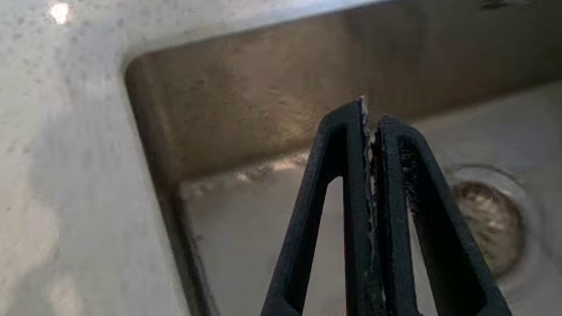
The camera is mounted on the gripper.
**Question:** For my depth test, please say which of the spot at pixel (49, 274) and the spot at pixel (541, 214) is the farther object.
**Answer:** The more distant is the spot at pixel (541, 214).

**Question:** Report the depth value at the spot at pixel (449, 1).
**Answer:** It's 0.412 m away.

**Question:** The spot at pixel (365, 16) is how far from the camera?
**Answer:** Its depth is about 0.393 m.

